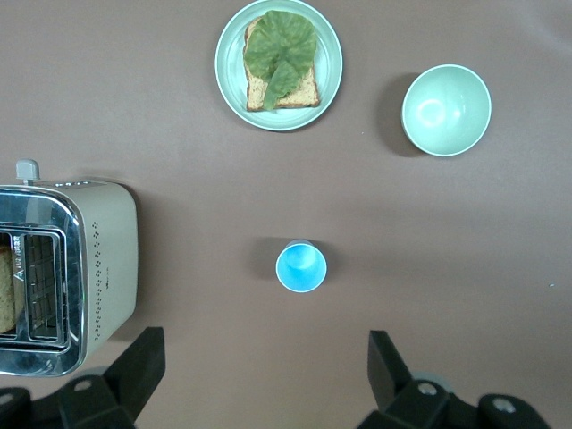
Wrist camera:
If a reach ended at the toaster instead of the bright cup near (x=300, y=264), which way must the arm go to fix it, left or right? right
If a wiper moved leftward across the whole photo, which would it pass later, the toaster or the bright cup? the toaster
